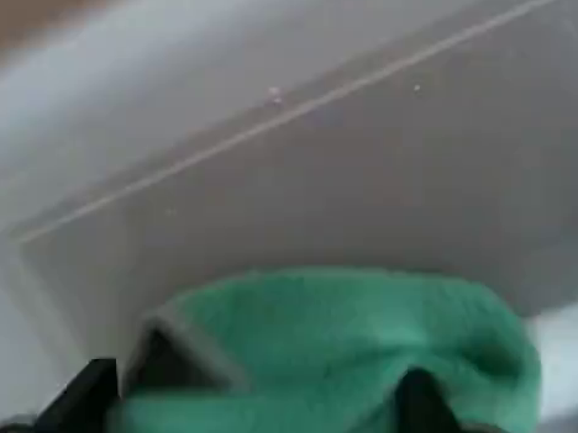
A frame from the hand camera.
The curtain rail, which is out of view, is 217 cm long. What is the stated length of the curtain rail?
217 cm

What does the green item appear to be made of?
Soft fabric, possibly towelling.

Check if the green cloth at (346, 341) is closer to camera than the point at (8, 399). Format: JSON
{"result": true}

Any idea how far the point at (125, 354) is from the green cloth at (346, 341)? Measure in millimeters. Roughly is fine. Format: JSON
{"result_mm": 77}

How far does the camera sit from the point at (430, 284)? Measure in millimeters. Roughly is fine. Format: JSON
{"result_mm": 135}

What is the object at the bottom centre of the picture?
It appears to be a folded or bunched green cloth.

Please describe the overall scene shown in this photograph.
The photograph is a blurry close view of a bunched green cloth lying against a smooth grey surface. A pale line runs diagonally across the upper part of the view, with a lighter grey area beyond it. Dark parts, probably belonging to the gripper, are visible along the lower edge.

